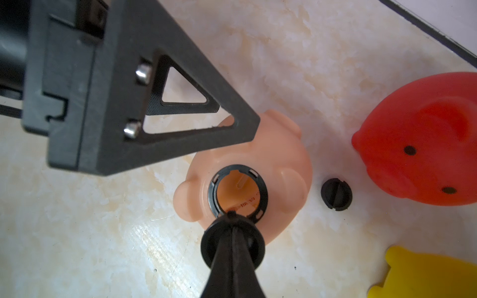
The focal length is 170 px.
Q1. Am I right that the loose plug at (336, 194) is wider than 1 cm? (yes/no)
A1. yes

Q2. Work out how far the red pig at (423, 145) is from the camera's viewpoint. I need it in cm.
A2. 13.1 cm, roughly.

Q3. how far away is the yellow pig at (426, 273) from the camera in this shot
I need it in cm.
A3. Estimated at 14.9 cm.

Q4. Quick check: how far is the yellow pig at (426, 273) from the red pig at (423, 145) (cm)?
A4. Looks like 11.0 cm.

